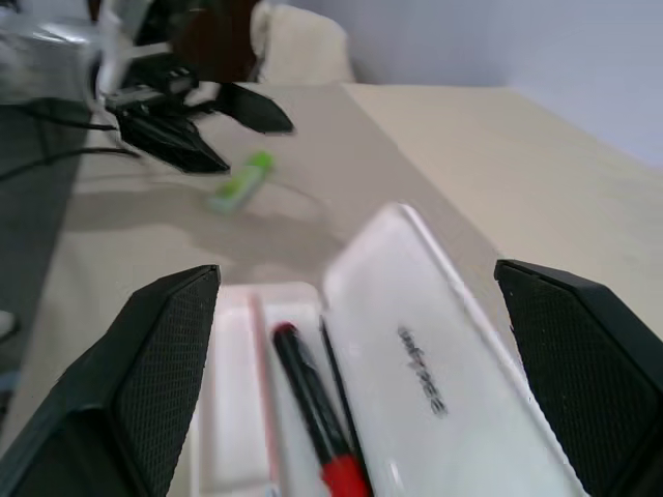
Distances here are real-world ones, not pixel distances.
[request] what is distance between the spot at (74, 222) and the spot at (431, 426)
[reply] 31.9 cm
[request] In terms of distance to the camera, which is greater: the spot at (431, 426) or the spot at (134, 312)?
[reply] the spot at (431, 426)
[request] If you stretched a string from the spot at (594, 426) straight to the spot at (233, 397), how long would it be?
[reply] 21.9 cm
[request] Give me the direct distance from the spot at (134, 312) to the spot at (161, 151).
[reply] 22.0 cm
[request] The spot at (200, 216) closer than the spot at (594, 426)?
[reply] no
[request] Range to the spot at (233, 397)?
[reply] 25.0 cm
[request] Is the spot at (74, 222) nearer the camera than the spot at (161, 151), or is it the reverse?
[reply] the spot at (161, 151)
